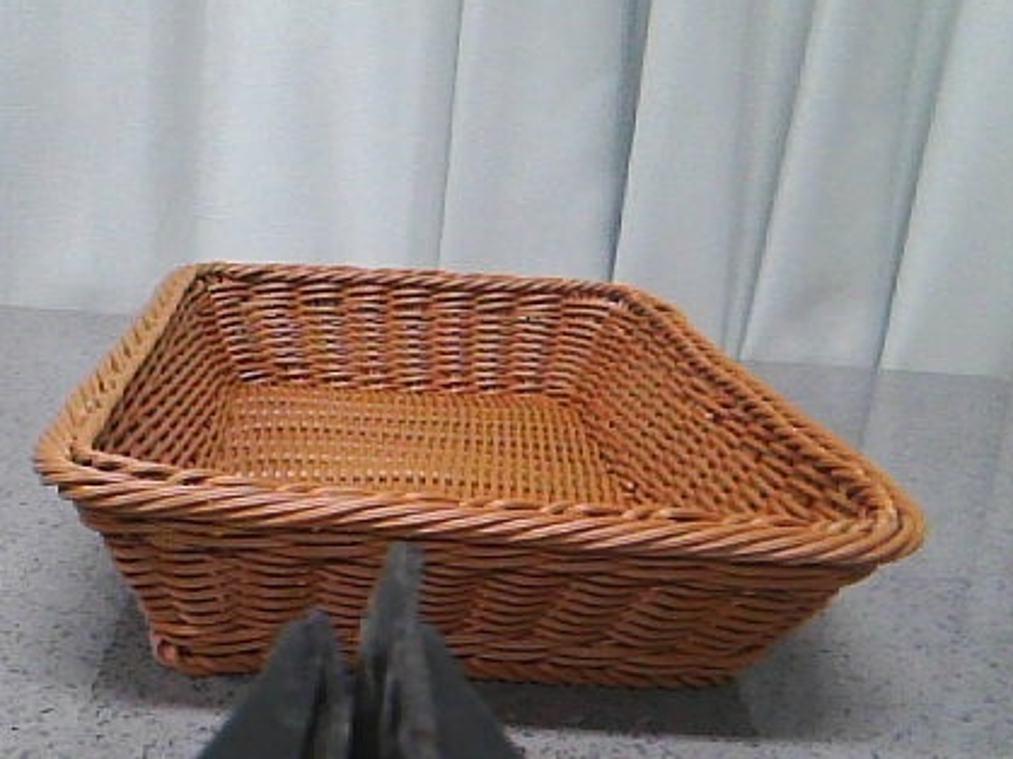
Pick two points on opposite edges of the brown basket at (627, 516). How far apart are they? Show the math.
Real size ≈ 23.8 cm
Opposite edges: (37, 464), (890, 485)
Size in the image = √((890 - 37)² + (485 - 464)²) = 853 px
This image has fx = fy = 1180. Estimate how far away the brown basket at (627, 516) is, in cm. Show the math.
Depth = focal length × real size / size in the image = 1180 × 23.8 / 853 = 32.9 cm
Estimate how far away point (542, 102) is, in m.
0.747
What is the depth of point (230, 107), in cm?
75.4
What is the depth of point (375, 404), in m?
0.589
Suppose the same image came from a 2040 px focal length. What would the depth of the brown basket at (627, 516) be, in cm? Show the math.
Depth = focal length × real size / size in the image = 2040 × 23.8 / 853 = 56.9 cm
